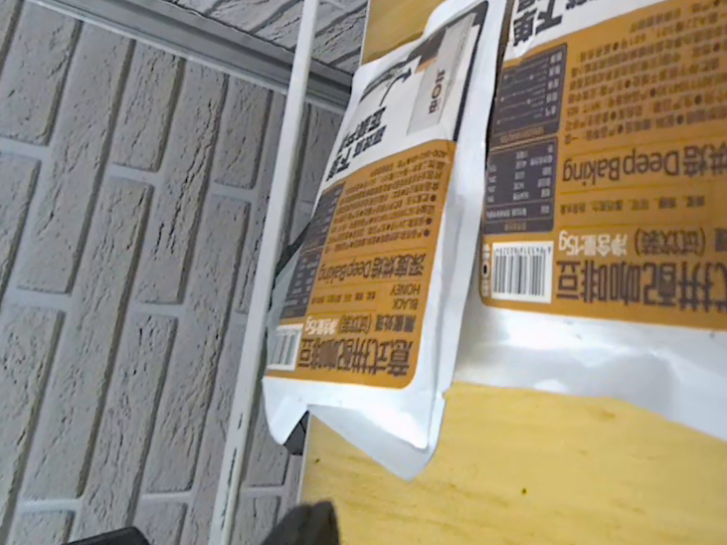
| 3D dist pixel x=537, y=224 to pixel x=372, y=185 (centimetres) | 6.6 |
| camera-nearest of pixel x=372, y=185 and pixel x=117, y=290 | pixel x=372, y=185 |
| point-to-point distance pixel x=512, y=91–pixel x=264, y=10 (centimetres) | 57.8 |
